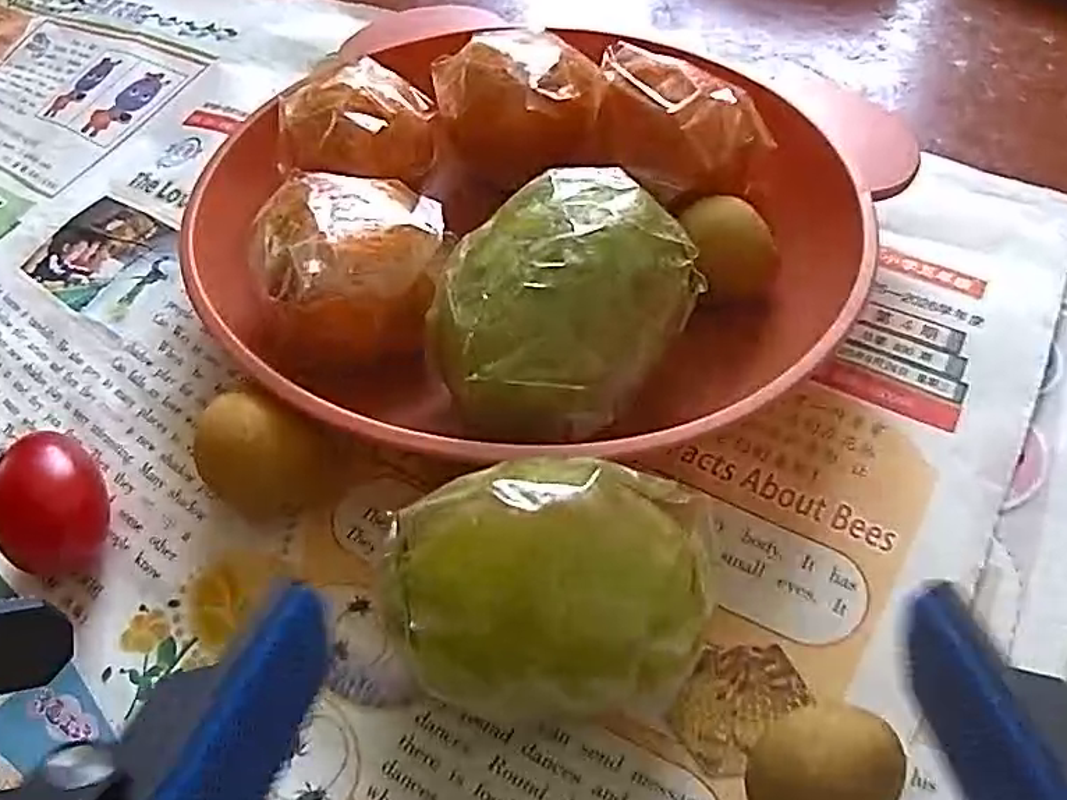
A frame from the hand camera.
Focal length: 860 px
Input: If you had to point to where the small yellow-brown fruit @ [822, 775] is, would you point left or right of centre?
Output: right
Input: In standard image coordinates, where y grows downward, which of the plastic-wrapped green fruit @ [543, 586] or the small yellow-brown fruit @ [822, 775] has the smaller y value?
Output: the plastic-wrapped green fruit
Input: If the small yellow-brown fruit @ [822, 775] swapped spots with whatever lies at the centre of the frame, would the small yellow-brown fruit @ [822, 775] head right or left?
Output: left
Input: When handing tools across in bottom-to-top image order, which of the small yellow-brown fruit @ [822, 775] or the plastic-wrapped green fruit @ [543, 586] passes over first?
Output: the small yellow-brown fruit
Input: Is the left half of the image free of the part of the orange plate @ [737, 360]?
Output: yes
